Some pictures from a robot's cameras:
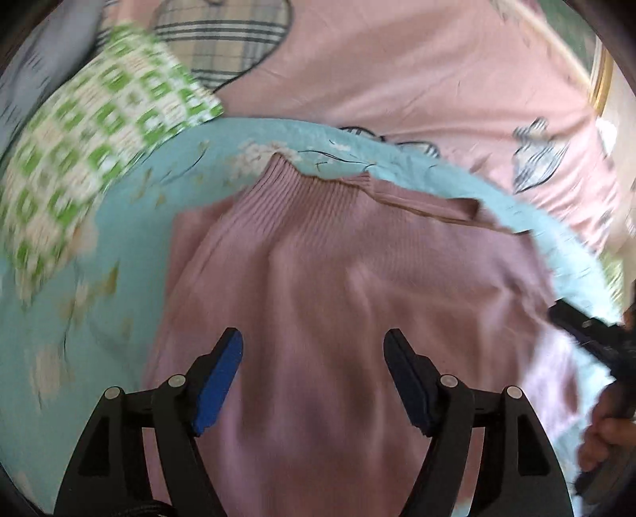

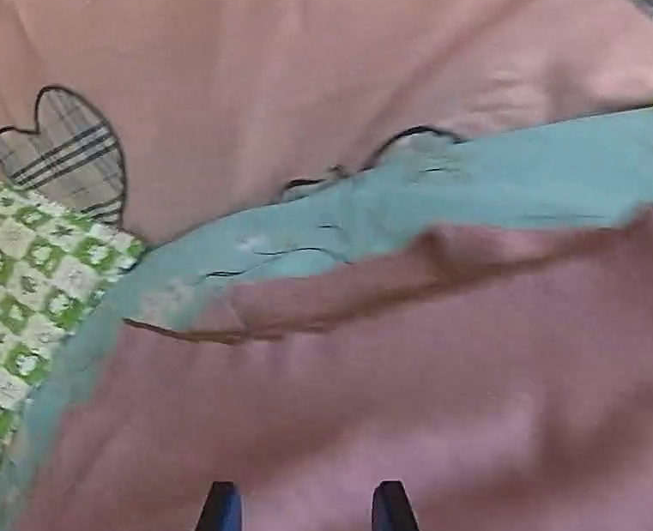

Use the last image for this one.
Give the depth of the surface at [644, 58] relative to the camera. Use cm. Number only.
29.3
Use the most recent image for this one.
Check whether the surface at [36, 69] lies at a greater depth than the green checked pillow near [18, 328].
no
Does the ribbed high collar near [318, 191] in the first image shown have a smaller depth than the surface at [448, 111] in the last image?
yes
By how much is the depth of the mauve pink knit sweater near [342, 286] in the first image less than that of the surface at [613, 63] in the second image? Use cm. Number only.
13.6
